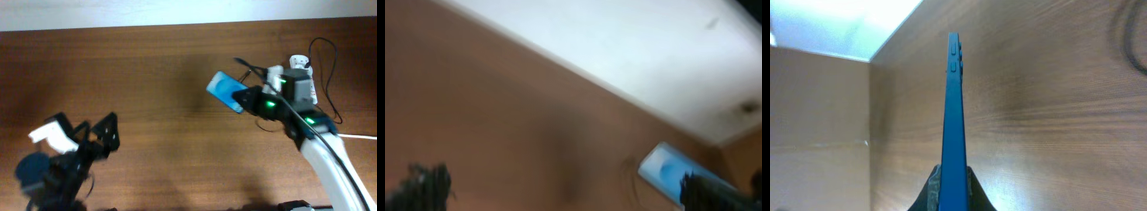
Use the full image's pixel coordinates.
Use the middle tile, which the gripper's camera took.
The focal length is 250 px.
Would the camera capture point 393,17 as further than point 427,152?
Yes

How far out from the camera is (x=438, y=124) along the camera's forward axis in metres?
0.407

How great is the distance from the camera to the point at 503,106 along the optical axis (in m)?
0.510

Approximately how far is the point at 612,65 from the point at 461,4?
16.74 inches

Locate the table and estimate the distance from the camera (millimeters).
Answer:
(439, 87), 444 millimeters

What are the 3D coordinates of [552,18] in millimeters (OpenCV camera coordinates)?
(-51, -215, 613)

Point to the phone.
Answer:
(670, 172)

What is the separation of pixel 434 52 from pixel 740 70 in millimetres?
826

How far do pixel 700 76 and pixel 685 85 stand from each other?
54 mm

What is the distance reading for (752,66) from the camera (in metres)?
0.751

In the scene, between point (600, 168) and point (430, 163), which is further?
point (600, 168)

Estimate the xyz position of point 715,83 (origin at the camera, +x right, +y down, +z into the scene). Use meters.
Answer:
(0.456, -0.070, 0.805)

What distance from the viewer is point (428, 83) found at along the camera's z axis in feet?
1.418

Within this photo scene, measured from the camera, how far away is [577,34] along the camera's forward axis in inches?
25.66

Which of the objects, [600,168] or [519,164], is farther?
[600,168]

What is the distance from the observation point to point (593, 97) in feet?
2.405

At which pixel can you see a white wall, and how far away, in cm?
[578,26], 63.2 cm

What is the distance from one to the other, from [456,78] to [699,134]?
3.043 feet

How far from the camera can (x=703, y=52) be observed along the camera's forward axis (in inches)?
27.79

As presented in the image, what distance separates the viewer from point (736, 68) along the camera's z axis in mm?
758
